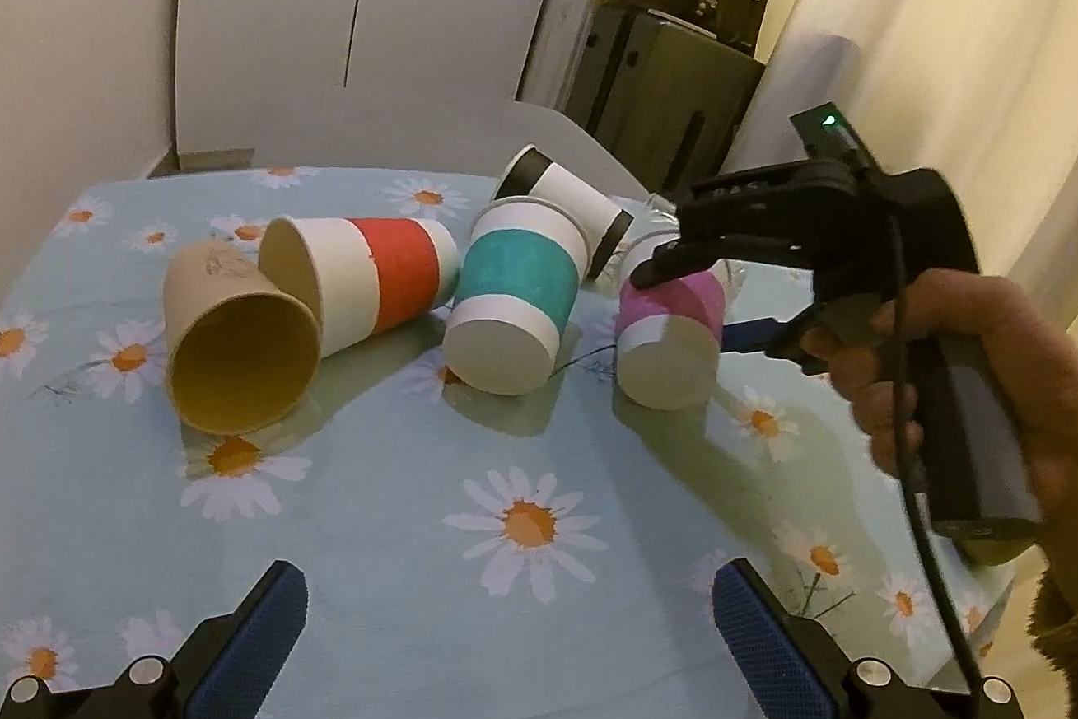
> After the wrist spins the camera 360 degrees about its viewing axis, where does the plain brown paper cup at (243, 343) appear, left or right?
left
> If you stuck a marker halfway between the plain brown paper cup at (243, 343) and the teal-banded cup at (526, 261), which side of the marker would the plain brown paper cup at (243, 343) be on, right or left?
left
